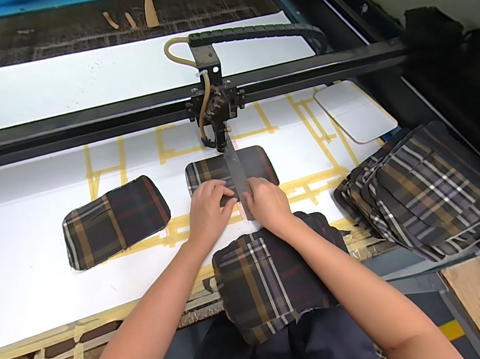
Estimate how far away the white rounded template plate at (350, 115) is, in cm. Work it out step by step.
Endpoints: (329, 85), (380, 136)
True size ≈ 19.3 cm
Size in pixels = √((380 − 329)² + (136 − 85)²) = 72 px
Focal length ≈ 240 px
Distance from the camera = focal length × true size ÷ size in pixels = 240 × 19.3 ÷ 72 = 64.3 cm
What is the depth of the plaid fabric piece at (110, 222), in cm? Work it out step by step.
Endpoints: (66, 247), (163, 196)
True size ≈ 22.9 cm
Size in pixels = √((163 − 66)² + (247 − 196)²) = 110 px
Distance from the camera = focal length × true size ÷ size in pixels = 240 × 22.9 ÷ 110 = 50.0 cm
